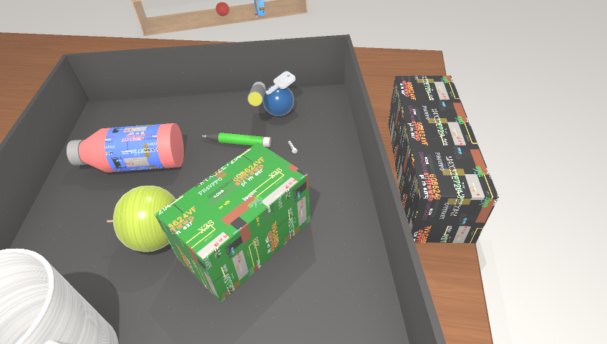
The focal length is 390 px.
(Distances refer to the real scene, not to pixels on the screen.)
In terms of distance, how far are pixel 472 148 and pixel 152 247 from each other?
0.324 metres

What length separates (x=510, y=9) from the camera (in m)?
2.122

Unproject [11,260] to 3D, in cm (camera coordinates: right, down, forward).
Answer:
(-20.9, 6.3, 27.7)

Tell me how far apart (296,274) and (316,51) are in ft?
1.079

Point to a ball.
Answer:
[278, 101]

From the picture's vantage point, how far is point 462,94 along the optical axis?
1.608 m

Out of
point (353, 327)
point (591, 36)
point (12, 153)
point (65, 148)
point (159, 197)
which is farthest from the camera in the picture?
point (591, 36)

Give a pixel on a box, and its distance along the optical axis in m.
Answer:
[438, 162], 0.369 m

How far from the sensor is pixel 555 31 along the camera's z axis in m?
1.940

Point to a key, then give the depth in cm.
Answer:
(282, 82), 51.2 cm

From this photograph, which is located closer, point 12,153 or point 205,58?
point 12,153

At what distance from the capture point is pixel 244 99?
1.871 ft

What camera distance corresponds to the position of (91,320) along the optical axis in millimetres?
292

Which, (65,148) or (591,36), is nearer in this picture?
(65,148)

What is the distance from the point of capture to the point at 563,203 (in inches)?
47.28

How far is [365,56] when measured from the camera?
2.119 ft

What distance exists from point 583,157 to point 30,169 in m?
1.554

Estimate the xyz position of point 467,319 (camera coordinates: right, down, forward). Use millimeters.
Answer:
(143, 128, 339)

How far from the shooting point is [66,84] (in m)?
0.530

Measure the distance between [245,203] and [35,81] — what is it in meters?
0.518
